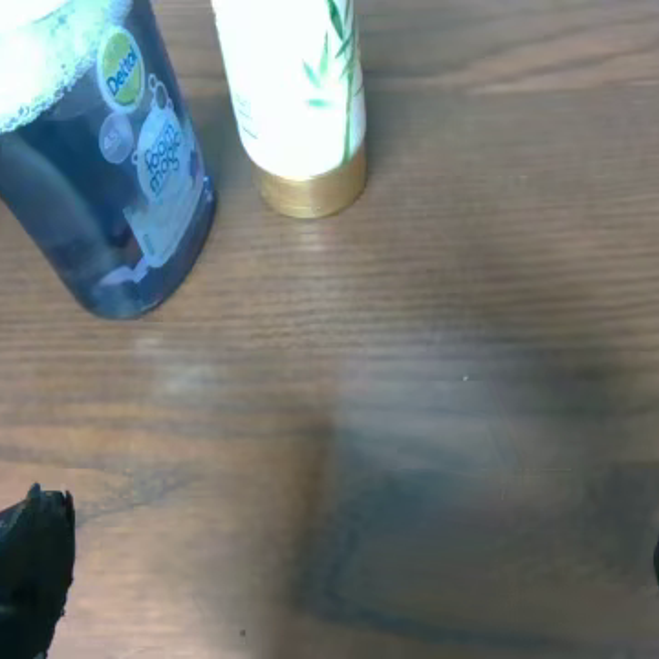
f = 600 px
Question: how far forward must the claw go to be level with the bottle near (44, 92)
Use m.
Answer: 0.090

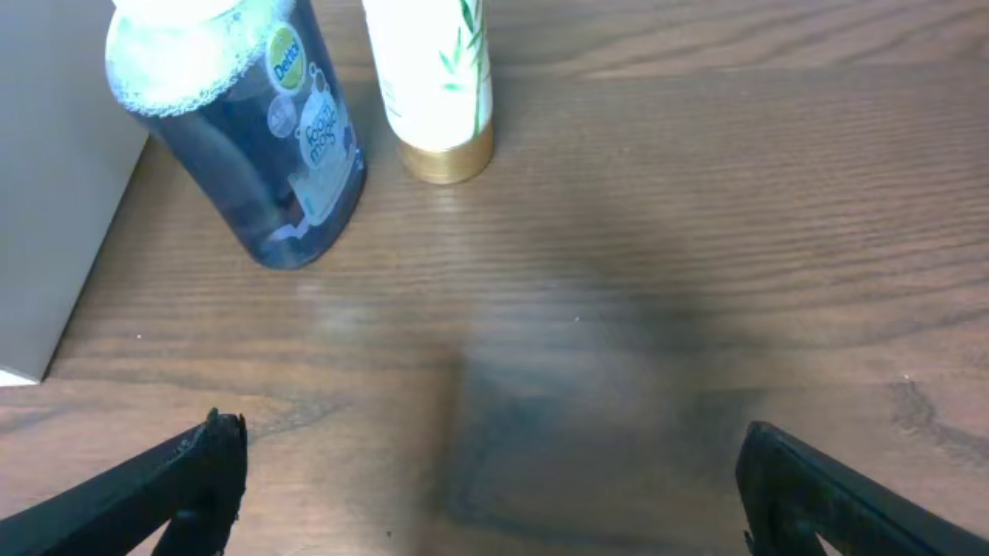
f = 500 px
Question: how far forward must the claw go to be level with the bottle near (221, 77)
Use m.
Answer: 0.090

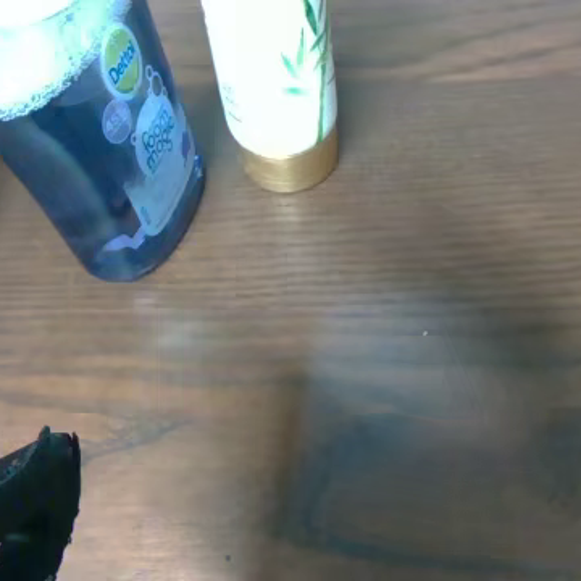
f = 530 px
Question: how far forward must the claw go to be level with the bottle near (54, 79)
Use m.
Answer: 0.090

